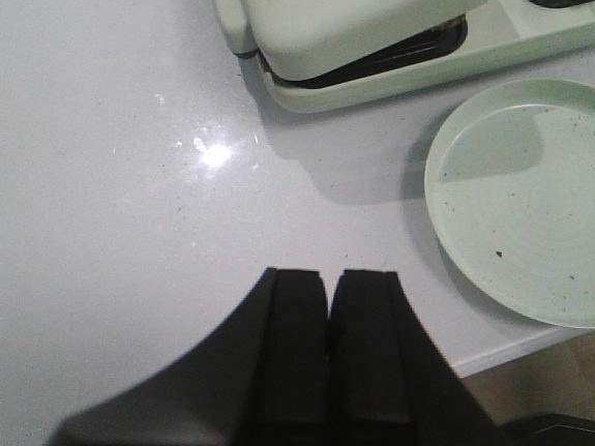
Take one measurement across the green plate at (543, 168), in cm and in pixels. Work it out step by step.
Actual size ≈ 17.9 cm
Edge pixels: (543, 80), (543, 321)
Apparent size = 321 - 80 = 241 px
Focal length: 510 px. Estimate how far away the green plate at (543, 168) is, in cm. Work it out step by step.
Depth = focal length · actual size / apparent size = 510 · 17.9 / 241 = 37.9 cm
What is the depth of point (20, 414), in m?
0.318
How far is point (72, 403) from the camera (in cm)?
32.1
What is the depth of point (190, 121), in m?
0.403
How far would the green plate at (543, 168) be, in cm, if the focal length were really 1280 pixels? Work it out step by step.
Depth = focal length · actual size / apparent size = 1280 · 17.9 / 241 = 95.1 cm
